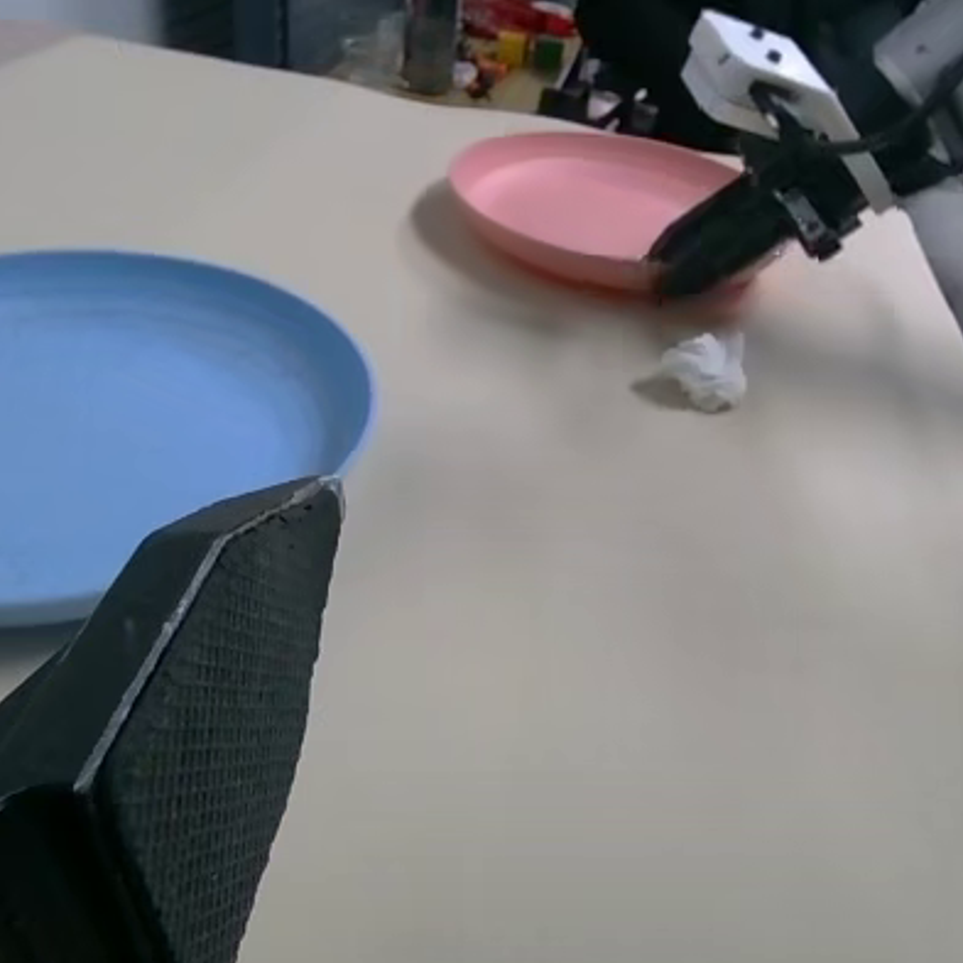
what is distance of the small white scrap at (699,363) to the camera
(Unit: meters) 0.42 meters
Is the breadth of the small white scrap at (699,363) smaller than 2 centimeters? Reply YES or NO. NO
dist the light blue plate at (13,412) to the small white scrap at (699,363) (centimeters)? 26 centimeters
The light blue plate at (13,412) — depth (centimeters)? 32 centimeters
